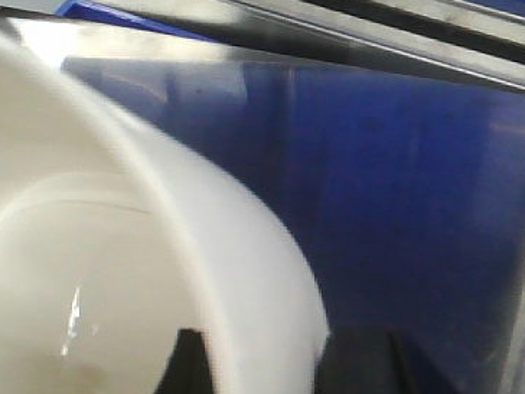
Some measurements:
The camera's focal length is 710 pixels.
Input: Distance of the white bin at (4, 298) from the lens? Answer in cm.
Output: 17.8 centimetres
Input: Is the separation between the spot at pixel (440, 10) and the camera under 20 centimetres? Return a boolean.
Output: False
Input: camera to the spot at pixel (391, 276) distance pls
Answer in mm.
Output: 372 millimetres
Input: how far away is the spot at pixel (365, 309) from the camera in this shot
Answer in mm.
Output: 358 millimetres
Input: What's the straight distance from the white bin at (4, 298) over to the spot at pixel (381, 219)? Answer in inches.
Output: 10.2 inches
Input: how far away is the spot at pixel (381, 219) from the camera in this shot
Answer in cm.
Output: 40.1 centimetres
